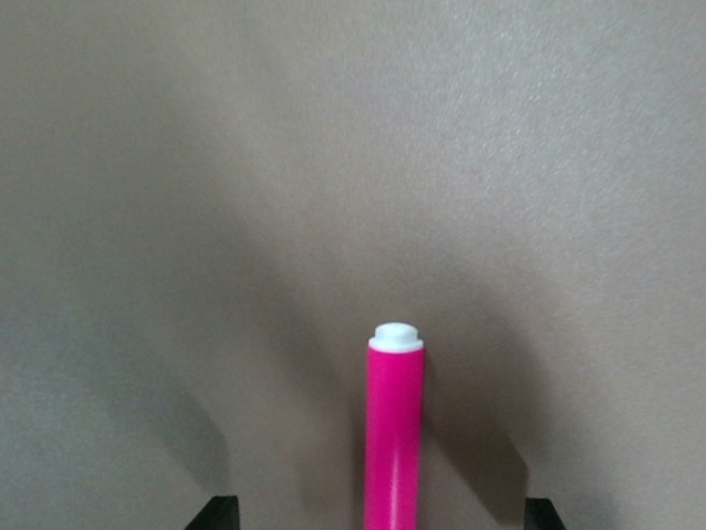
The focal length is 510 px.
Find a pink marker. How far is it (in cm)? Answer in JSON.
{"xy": [398, 353], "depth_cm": 13.4}
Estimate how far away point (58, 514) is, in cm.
16.8
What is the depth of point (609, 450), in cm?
14.5
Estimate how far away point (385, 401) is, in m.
0.136
